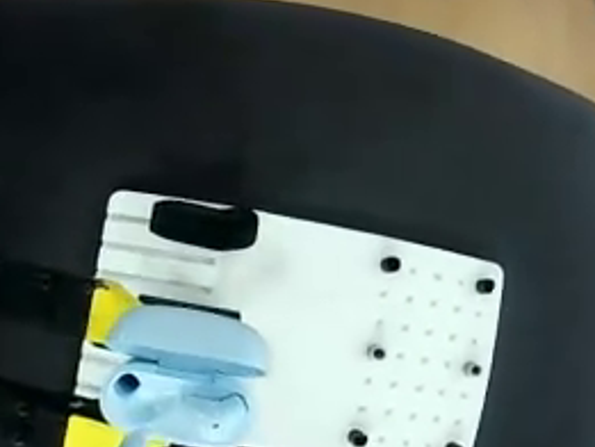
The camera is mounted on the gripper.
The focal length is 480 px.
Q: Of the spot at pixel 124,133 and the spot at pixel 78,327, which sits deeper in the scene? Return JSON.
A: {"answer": "spot at pixel 124,133"}
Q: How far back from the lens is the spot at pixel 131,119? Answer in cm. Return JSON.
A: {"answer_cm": 33.6}
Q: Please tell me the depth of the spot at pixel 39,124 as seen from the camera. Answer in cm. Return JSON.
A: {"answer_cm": 32.5}
